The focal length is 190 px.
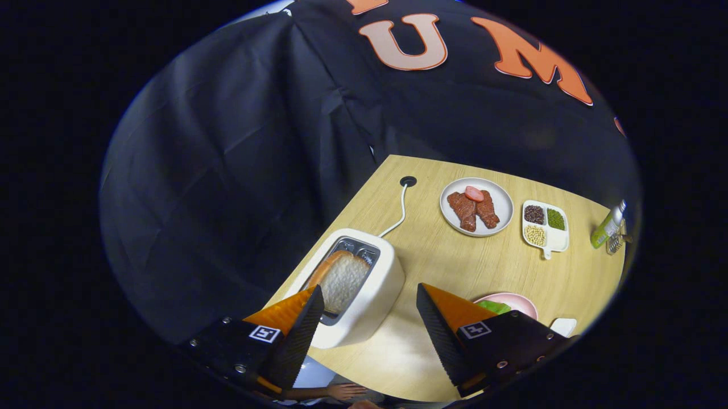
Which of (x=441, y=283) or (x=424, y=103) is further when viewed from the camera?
(x=424, y=103)

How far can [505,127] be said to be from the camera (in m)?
0.431

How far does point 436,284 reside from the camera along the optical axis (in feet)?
1.145

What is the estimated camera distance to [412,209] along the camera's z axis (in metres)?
0.512

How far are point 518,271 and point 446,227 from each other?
0.225 meters

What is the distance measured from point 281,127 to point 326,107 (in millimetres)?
242

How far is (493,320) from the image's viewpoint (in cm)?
6.4

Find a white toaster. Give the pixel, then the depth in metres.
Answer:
[364,295], 0.214 metres

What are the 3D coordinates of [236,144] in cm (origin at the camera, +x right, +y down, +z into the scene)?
(-47.3, -27.5, 50.1)

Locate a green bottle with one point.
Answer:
(608, 225)

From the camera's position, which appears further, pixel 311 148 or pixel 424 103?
pixel 311 148

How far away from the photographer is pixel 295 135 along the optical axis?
0.704 metres

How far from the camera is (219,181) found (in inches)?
19.23

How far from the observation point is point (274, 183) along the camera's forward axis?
0.692 metres

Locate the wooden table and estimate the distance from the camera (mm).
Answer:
(455,262), 371 mm

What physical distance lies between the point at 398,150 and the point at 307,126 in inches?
18.52

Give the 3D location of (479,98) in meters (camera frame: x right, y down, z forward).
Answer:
(0.355, -0.421, 0.414)

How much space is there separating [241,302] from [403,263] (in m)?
0.712

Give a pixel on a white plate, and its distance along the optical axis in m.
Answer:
(477, 206), 0.423 m

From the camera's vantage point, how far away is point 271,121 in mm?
577

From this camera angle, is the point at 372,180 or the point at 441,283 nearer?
the point at 441,283

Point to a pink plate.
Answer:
(521, 302)
